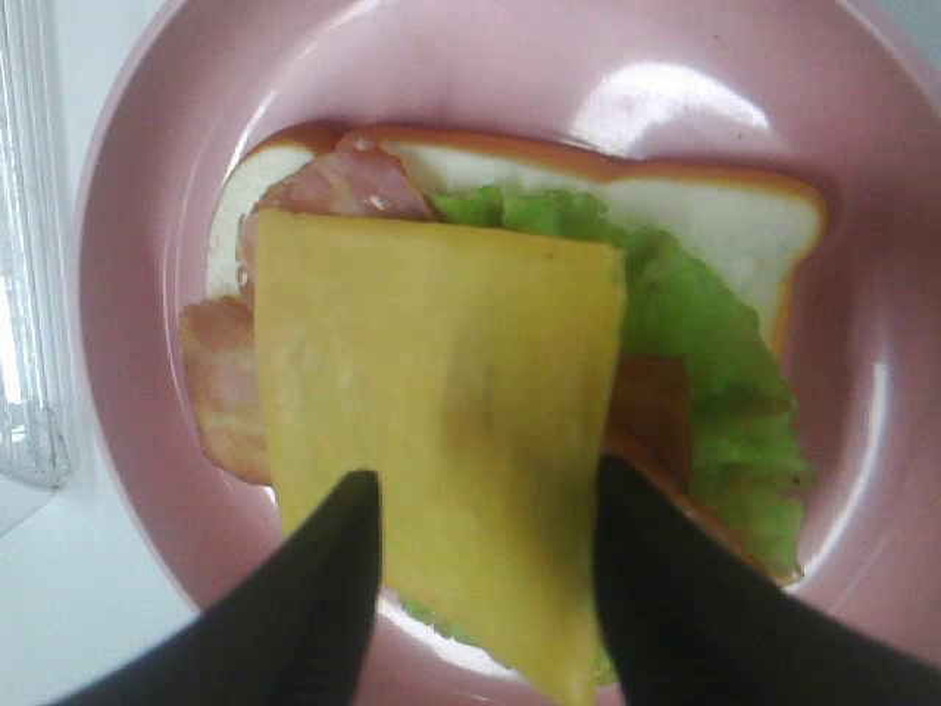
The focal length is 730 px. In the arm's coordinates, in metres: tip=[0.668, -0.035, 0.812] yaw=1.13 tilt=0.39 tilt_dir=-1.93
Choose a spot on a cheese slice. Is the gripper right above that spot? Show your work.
Cheese slice: at (435, 356)
Where the gripper would land: (489, 486)
Gap right in the picture ≈ -0.015 m
Gap up in the picture ≈ 0.017 m
Picture right, in the arm's axes = (cos(yaw), sin(yaw)) = (cos(1.13), sin(1.13)) = (0.427, 0.904)
Picture up, in the arm's axes = (-sin(yaw), cos(yaw)) = (-0.904, 0.427)
Move = gap right × picture right + gap up × picture up = -0.015 × (0.427, 0.904) + 0.017 × (-0.904, 0.427) = (-0.022, -0.006) m
Target = tip + move = (0.668, -0.035) + (-0.022, -0.006) = (0.646, -0.041) m
Distance to move = √((-0.022)² + (-0.006)²) = 0.023 m
Lined up (within 0.02 m)? 0.023 ≥ 0.02, so no
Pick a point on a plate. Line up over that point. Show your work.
Plate: at (799, 88)
Where the gripper would land: (489, 486)
Gap right in the picture ≈ 0.039 m
Gap up in the picture ≈ 0.064 m
Picture right, in the arm's axes = (cos(yaw), sin(yaw)) = (cos(1.13), sin(1.13)) = (0.427, 0.904)
Picture up, in the arm's axes = (-sin(yaw), cos(yaw)) = (-0.904, 0.427)
Move = gap right × picture right + gap up × picture up = 0.039 × (0.427, 0.904) + 0.064 × (-0.904, 0.427) = (-0.041, 0.063) m
Target = tip + move = (0.668, -0.035) + (-0.041, 0.063) = (0.627, 0.028) m
Distance to move = √((-0.041)² + 0.063²) = 0.075 m
Lined up before the move (within 0.02 m)? 0.075 ≥ 0.02, so no
